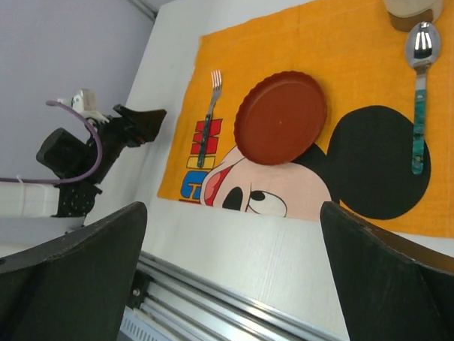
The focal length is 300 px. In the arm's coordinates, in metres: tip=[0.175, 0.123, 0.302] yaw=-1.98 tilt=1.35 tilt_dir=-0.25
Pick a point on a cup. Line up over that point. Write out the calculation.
Cup: pixel (410, 4)
Spot straight below the gripper: (366, 262)
Gap right in the image ≈ 0.123 m
Gap up in the image ≈ 0.309 m
Image right, in the arm's axes = (cos(yaw), sin(yaw)) = (cos(-1.98), sin(-1.98)) = (-0.398, -0.917)
Image up, in the arm's axes = (-sin(yaw), cos(yaw)) = (0.917, -0.398)
Move = gap right × image right + gap up × image up = 0.123 × (-0.398, -0.917) + 0.309 × (0.917, -0.398) = (0.234, -0.236) m
Target = tip + move = (0.175, 0.123) + (0.234, -0.236) = (0.409, -0.113) m
Distance to move = √(0.234² + (-0.236)²) = 0.332 m
Lined up to begin with (within 0.02 m)? 0.332 ≥ 0.02, so no
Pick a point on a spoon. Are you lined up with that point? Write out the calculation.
Spoon: pixel (422, 46)
Spot straight below the gripper: (366, 262)
Gap right in the image ≈ 0.125 m
Gap up in the image ≈ 0.268 m
Image right, in the arm's axes = (cos(yaw), sin(yaw)) = (cos(-1.98), sin(-1.98)) = (-0.398, -0.917)
Image up, in the arm's axes = (-sin(yaw), cos(yaw)) = (0.917, -0.398)
Move = gap right × image right + gap up × image up = 0.125 × (-0.398, -0.917) + 0.268 × (0.917, -0.398) = (0.196, -0.221) m
Target = tip + move = (0.175, 0.123) + (0.196, -0.221) = (0.371, -0.098) m
Distance to move = √(0.196² + (-0.221)²) = 0.295 m
Lined up (within 0.02 m)? 0.295 ≥ 0.02, so no
